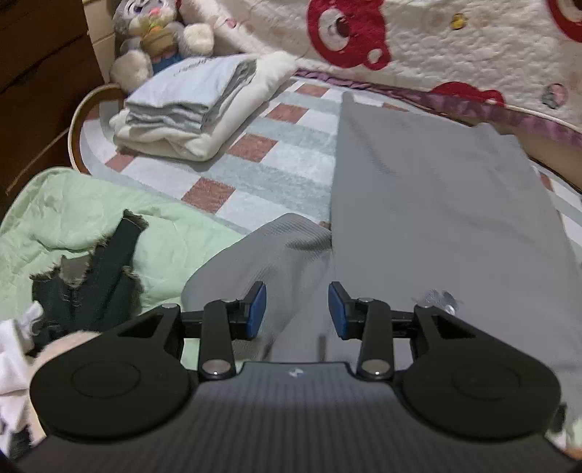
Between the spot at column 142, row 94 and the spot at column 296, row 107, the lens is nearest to the spot at column 142, row 94.
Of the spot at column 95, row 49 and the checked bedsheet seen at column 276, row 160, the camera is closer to the checked bedsheet seen at column 276, row 160.
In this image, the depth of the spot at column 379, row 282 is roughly 11 inches.
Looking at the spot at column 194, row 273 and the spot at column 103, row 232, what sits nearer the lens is the spot at column 194, row 273.
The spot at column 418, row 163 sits 17 inches from the camera.
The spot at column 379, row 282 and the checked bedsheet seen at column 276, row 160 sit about 10 inches from each other.
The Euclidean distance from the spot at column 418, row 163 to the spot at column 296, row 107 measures 11 inches.
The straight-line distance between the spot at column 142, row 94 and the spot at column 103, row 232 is 10 inches.
